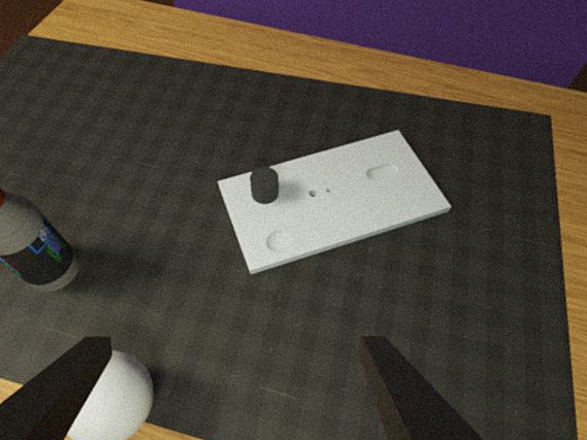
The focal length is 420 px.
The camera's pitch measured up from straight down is 33°.
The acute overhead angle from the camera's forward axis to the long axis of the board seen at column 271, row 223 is 67°.
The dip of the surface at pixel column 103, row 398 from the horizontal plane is 22°.
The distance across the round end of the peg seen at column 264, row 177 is 3 cm.
